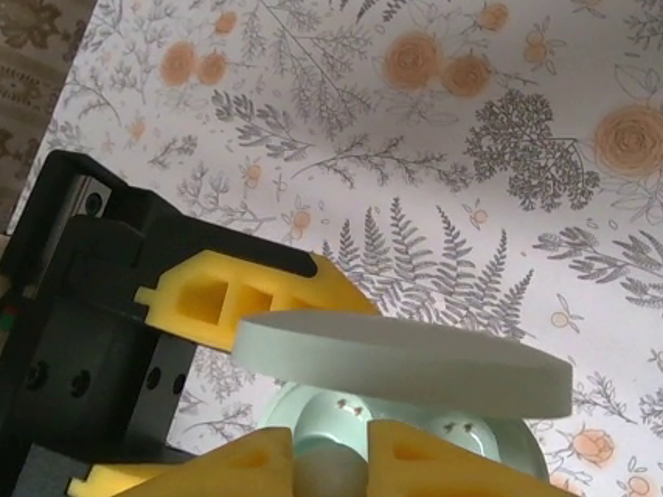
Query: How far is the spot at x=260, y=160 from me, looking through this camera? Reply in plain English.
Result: The camera sees the spot at x=260, y=160 at a depth of 45 centimetres.
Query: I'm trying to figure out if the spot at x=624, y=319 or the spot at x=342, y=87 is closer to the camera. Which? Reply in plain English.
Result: Of the spot at x=624, y=319 and the spot at x=342, y=87, nearest the camera position is the spot at x=624, y=319.
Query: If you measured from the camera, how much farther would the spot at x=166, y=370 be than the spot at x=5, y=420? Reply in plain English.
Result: The depth gap between the spot at x=5, y=420 and the farther spot at x=166, y=370 is 5 centimetres.
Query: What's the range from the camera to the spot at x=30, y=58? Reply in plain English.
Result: In this image, the depth of the spot at x=30, y=58 is roughly 63 centimetres.
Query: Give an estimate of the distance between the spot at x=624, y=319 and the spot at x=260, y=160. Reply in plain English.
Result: The estimated distance from the spot at x=260, y=160 to the spot at x=624, y=319 is 26 centimetres.
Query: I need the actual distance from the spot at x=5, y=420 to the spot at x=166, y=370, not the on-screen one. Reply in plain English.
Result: Straight-line distance, the spot at x=5, y=420 to the spot at x=166, y=370: 6 centimetres.
